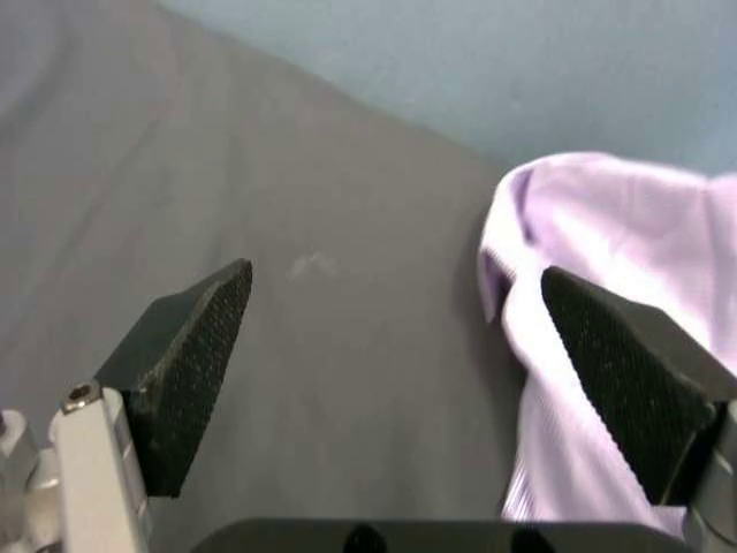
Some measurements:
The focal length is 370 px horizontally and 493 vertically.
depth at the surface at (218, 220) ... 0.235 m
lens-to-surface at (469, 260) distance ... 0.320 m
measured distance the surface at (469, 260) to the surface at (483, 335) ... 0.059 m
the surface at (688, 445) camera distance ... 0.074 m
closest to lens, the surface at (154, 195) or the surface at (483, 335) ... the surface at (154, 195)
